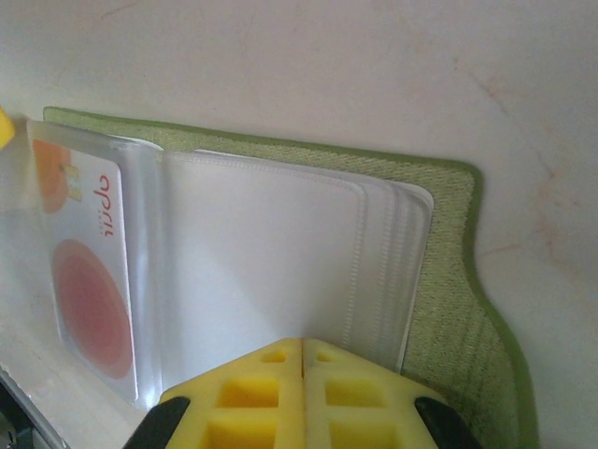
camera proximity pixel (x=402, y=161) vs pixel (x=83, y=329) ... Pixel (x=402, y=161).
depth of pixel (x=588, y=151) ... 5.8 cm.
depth of pixel (x=170, y=329) ... 12.4 cm.
measured distance pixel (x=402, y=161) to pixel (x=588, y=151) ... 3.0 cm.
